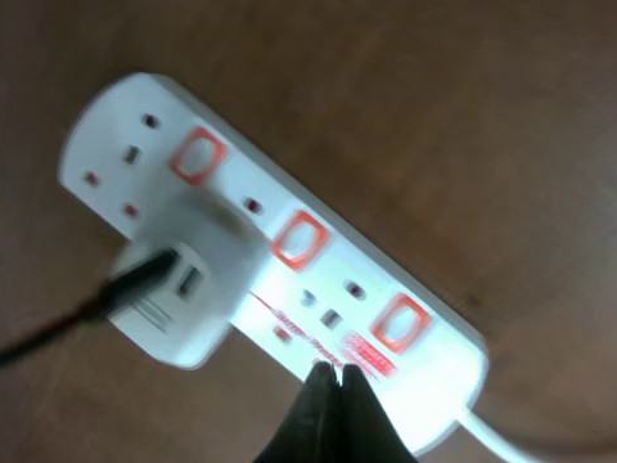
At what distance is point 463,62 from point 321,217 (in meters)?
0.085

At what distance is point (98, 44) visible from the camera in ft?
0.673

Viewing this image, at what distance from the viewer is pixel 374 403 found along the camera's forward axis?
0.072 meters

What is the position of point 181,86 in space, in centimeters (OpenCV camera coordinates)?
(-5.7, -6.5, 19.3)

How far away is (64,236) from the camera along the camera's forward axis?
24.2 cm

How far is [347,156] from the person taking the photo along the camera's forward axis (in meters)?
0.185

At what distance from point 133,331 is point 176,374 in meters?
0.091

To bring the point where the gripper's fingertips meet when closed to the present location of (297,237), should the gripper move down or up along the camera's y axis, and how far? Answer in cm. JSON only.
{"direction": "up", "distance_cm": 3.2}

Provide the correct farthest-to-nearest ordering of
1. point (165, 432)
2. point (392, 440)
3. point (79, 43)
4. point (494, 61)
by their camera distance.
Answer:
point (165, 432), point (79, 43), point (494, 61), point (392, 440)

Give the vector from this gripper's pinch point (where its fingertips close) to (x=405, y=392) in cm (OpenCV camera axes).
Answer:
(3.5, 3.5, 8.4)

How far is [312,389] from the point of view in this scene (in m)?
0.078

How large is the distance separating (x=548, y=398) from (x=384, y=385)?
0.266ft

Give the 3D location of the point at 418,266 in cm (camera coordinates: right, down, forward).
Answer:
(5.1, 1.6, 18.9)

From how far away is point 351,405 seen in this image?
0.232 feet

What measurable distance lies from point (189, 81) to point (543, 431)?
0.237m

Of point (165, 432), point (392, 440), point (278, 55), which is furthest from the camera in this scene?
point (165, 432)

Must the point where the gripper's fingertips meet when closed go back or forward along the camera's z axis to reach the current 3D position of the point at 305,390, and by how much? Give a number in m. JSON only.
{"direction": "back", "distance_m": 0.017}

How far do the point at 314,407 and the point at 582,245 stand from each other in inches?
5.98

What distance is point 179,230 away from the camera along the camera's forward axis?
14.9 centimetres

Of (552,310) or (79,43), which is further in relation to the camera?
(79,43)

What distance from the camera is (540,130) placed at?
160mm

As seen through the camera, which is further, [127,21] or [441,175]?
[127,21]

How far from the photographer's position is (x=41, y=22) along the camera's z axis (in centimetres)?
21.0

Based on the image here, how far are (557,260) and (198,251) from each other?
0.147m

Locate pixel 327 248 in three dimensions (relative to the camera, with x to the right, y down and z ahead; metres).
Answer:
(0.008, 0.007, 0.173)

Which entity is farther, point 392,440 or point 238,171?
point 238,171

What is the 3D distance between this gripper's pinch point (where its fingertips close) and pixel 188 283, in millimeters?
77
